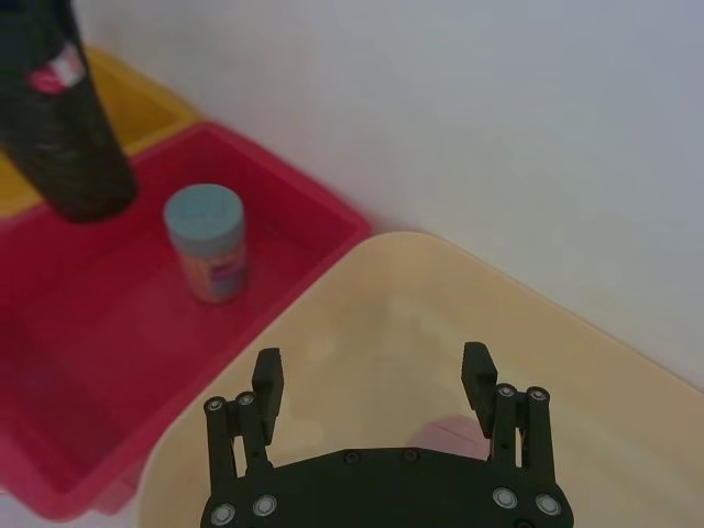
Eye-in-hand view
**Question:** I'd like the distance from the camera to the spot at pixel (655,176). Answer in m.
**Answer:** 0.199 m.

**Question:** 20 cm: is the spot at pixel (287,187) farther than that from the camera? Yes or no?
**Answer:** Yes.

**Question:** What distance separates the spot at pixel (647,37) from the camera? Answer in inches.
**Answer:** 6.8 in.

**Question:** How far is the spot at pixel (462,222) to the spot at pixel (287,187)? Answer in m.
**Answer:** 0.130 m.

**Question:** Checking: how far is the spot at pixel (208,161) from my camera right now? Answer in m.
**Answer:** 0.358 m.

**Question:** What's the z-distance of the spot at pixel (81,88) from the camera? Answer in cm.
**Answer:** 17.4 cm.

